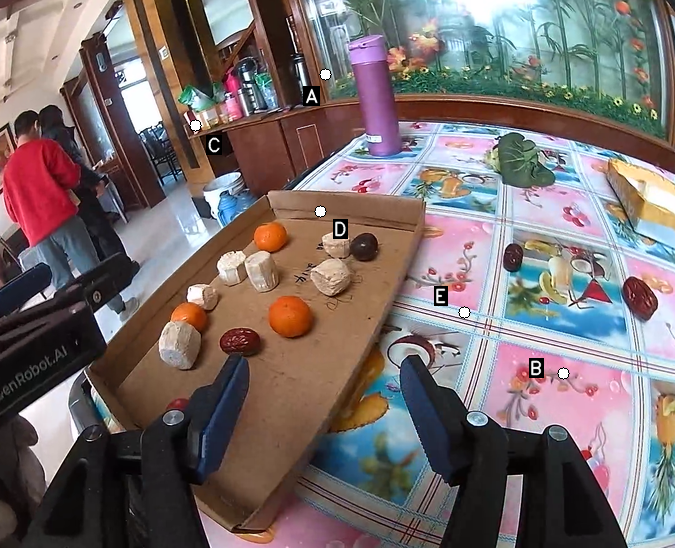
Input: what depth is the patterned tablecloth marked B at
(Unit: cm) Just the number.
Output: 15.1
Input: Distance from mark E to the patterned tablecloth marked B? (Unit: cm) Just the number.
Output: 9.3
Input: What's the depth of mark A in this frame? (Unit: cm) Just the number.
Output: 127.6
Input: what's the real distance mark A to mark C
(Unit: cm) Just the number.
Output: 97.2
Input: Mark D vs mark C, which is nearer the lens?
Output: mark D
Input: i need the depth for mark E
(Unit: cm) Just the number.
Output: 21.2
